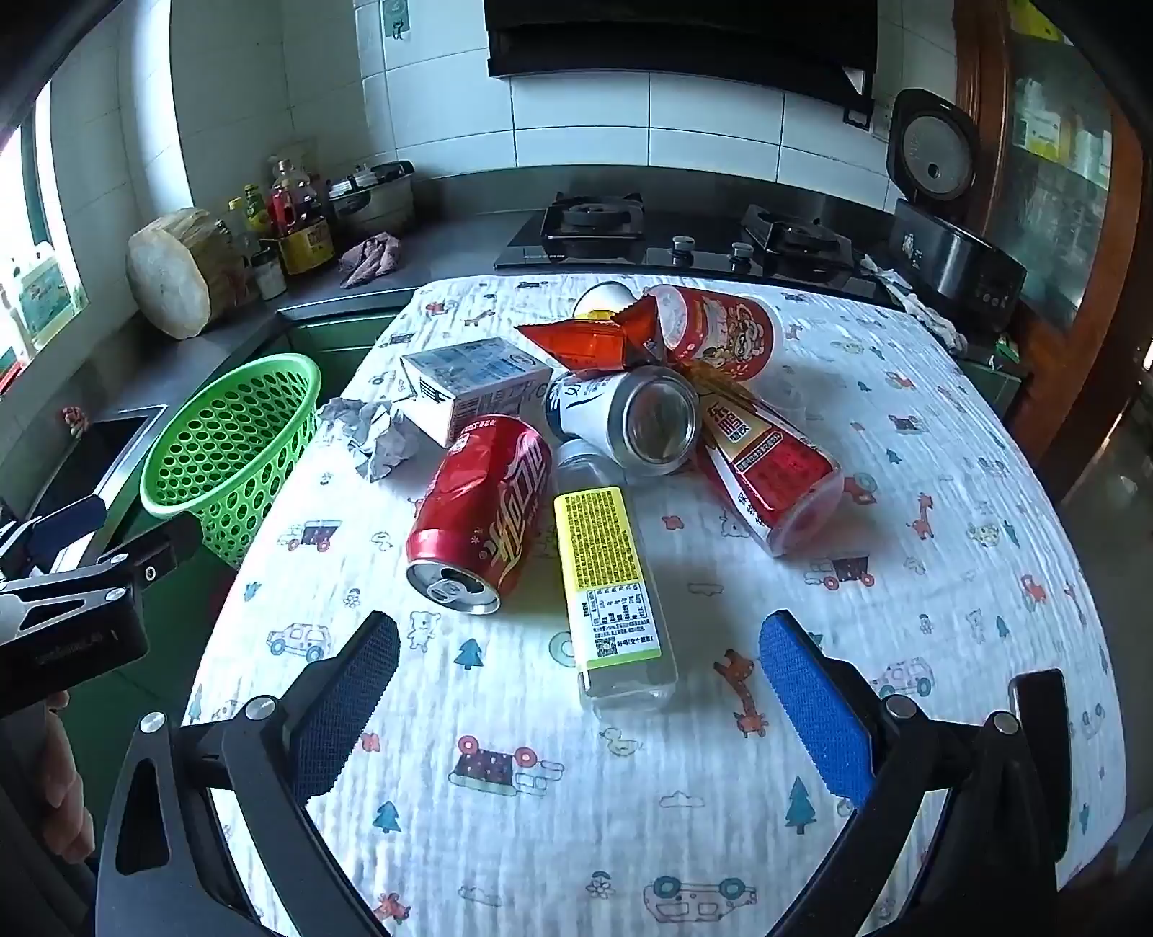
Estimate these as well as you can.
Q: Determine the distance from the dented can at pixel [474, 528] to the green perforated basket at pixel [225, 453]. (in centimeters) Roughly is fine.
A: 53 centimeters
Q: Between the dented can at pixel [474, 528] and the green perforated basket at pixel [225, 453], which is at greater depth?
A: The green perforated basket
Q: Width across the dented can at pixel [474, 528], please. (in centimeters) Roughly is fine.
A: 7 centimeters
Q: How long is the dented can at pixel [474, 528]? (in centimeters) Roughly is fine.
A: 12 centimeters
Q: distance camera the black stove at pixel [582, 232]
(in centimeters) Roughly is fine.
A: 76 centimeters
